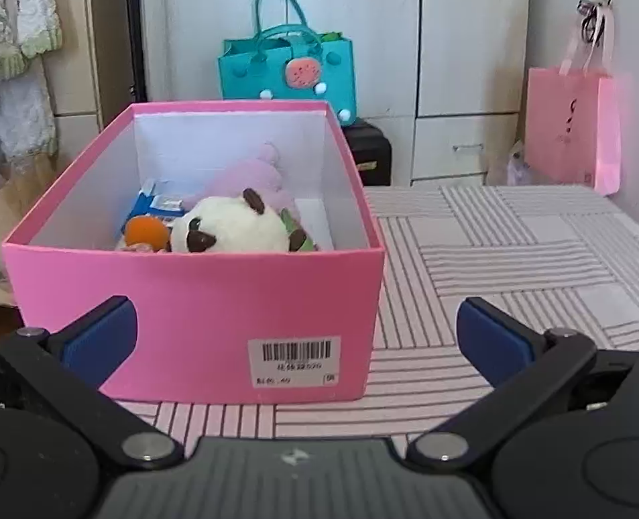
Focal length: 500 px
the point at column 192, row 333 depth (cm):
24.9
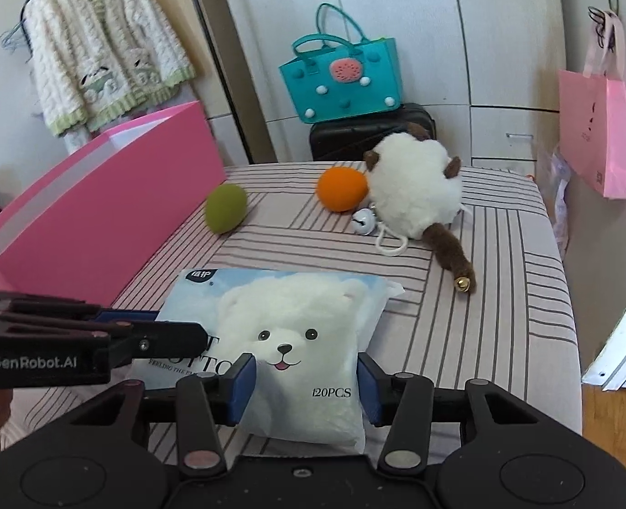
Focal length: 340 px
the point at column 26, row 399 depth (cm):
19.2
